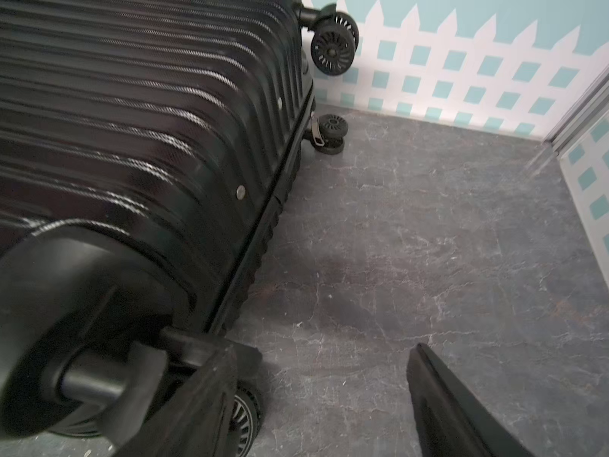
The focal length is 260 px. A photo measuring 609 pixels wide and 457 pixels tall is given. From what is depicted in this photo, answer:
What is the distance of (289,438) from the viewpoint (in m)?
0.249

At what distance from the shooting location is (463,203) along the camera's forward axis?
1.270ft

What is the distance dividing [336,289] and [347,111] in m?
0.358

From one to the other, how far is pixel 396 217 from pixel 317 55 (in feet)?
0.826

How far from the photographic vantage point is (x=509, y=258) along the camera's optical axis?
0.336 m

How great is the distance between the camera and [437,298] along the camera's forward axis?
312mm

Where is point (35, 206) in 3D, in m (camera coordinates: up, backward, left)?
(0.010, -0.133, 0.129)

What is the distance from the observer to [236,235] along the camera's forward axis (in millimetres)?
219

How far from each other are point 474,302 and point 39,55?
46.7 centimetres

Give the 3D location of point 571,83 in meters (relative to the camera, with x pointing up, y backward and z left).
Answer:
(0.233, -0.404, -0.463)

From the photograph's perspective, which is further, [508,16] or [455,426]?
[508,16]

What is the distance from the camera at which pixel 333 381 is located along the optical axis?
271mm

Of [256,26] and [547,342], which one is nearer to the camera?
[256,26]

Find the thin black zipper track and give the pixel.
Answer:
(262,245)

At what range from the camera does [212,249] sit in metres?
0.190

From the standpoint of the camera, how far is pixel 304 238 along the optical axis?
36.1cm

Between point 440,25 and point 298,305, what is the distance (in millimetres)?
473
